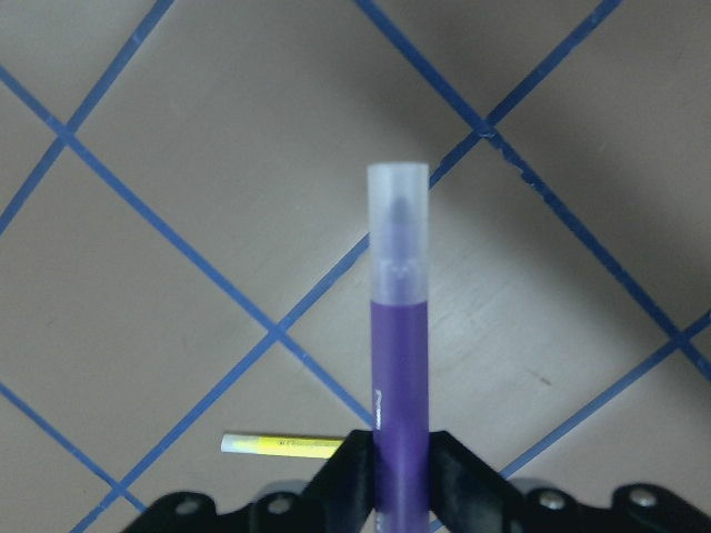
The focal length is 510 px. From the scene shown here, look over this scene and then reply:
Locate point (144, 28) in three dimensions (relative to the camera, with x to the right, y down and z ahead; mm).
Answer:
(-163, -180, 387)

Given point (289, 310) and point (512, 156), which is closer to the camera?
point (512, 156)

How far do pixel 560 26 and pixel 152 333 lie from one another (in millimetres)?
409

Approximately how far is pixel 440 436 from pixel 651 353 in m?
0.34

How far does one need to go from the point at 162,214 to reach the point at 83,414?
221 mm

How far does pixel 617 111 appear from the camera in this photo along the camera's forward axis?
1.222 feet

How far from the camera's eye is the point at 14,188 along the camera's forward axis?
432 millimetres

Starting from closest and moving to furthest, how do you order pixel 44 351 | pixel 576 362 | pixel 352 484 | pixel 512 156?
pixel 352 484 → pixel 512 156 → pixel 576 362 → pixel 44 351

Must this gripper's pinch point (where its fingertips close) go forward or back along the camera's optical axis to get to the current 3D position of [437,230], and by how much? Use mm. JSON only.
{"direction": "forward", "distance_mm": 245}

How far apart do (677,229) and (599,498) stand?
0.803 feet

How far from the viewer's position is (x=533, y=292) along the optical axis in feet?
1.36

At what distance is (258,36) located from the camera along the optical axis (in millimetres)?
381

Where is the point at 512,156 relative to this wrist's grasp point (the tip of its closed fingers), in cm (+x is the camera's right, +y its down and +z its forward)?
(10.2, -14.0, 22.2)

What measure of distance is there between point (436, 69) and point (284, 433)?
334 millimetres

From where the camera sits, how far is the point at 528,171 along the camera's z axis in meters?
0.39

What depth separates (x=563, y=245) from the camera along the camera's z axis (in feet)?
1.32

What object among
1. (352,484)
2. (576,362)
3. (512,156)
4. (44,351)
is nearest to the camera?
(352,484)

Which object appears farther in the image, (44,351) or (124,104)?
(44,351)

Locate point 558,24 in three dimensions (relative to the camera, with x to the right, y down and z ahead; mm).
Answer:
(138, -167, 356)

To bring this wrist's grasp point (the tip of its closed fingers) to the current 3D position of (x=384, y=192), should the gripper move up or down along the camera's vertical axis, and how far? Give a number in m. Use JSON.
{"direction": "up", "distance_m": 0.078}

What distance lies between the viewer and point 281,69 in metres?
0.39

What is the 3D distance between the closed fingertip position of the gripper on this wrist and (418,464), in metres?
0.02

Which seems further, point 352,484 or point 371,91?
point 371,91

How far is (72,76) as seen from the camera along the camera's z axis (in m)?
0.40

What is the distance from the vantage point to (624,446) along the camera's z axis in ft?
1.43

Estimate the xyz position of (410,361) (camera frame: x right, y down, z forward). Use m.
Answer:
(0.014, 0.026, 0.141)

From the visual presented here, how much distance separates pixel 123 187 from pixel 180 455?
252mm
